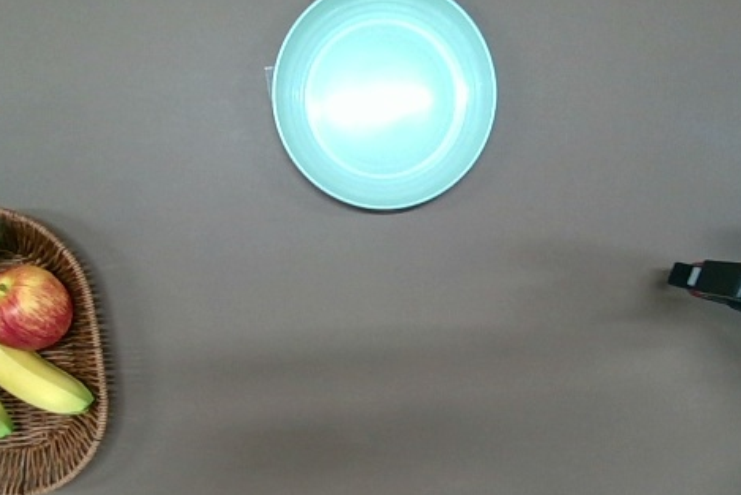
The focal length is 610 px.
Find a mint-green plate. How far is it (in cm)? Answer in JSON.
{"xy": [384, 90], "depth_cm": 55.0}
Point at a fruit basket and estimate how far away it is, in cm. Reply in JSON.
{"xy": [46, 448], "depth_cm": 59.1}
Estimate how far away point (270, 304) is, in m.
0.585
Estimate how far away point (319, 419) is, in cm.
60.2
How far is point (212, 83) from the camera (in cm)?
55.5
